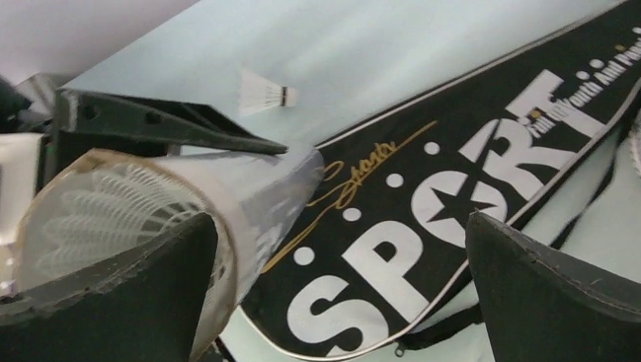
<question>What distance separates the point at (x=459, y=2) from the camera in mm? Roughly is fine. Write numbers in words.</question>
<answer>six hundred twenty-four millimetres</answer>
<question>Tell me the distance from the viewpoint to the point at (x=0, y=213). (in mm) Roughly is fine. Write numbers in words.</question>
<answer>two hundred eighteen millimetres</answer>
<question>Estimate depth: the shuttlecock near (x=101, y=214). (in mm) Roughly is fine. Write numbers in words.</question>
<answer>one hundred thirty-six millimetres</answer>
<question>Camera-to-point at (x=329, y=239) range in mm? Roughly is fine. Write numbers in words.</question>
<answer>four hundred seventy millimetres</answer>
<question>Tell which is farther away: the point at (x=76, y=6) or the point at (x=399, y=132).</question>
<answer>the point at (x=76, y=6)</answer>
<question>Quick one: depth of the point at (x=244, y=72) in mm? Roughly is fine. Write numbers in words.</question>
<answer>five hundred sixty-three millimetres</answer>
